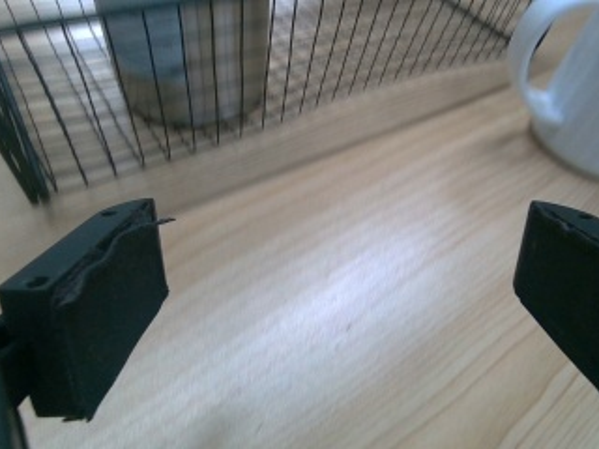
Question: For this image, is pixel (195, 266) less than 14 cm away from the camera?
[A] No
[B] Yes
Answer: A

Question: For this image, is pixel (81, 38) less than 17 cm away from the camera?
[A] Yes
[B] No
Answer: B

Question: For this image, is pixel (51, 66) less than 10 cm away from the camera?
[A] Yes
[B] No
Answer: B

Question: For this image, is pixel (32, 182) less than 30 cm away from the camera?
[A] No
[B] Yes
Answer: B

Question: For this image, is pixel (568, 40) less than 10 cm away from the camera?
[A] Yes
[B] No
Answer: B

Question: For this image, is pixel (156, 146) less than 51 cm away from the camera?
[A] No
[B] Yes
Answer: B

